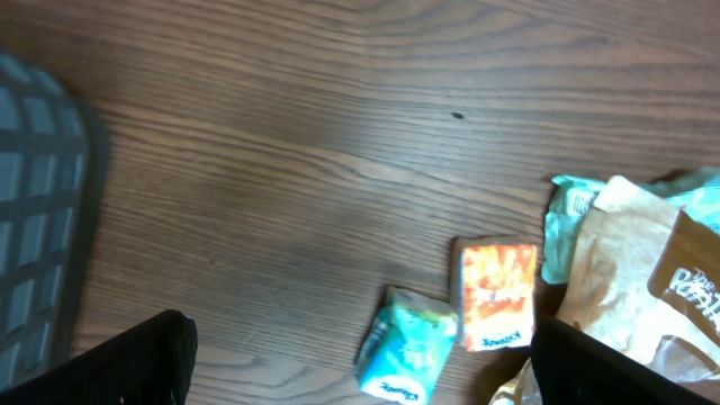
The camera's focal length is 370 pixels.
If this image were displayed mirrored, would the orange packet located at x=493, y=263 show up on the left or right half?
Left
If the photo is cropped starting at the lower edge, would the teal packet located at x=406, y=349 be removed before the orange packet located at x=493, y=263?
Yes
In image coordinates where y increases downward, which object has the bigger y value: the teal packet located at x=406, y=349 or the orange packet located at x=493, y=263?
The teal packet
